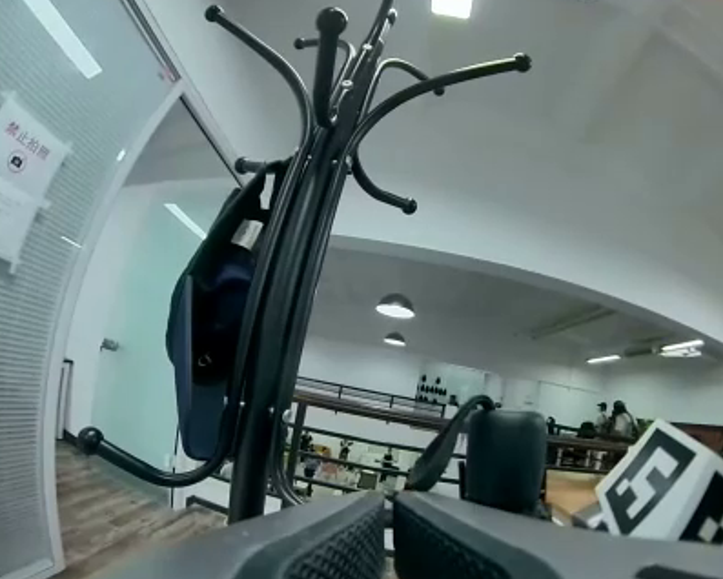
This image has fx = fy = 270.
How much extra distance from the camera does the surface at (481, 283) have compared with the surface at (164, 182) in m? 1.24
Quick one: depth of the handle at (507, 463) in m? 0.10
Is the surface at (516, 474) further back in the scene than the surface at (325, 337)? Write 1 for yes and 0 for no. 0
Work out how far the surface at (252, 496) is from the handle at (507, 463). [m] 0.20
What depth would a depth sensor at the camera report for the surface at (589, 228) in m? 1.89
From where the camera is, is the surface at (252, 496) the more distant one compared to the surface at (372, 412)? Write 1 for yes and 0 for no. 0
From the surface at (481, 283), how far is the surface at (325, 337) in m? 2.21
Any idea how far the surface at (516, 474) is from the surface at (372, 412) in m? 1.95
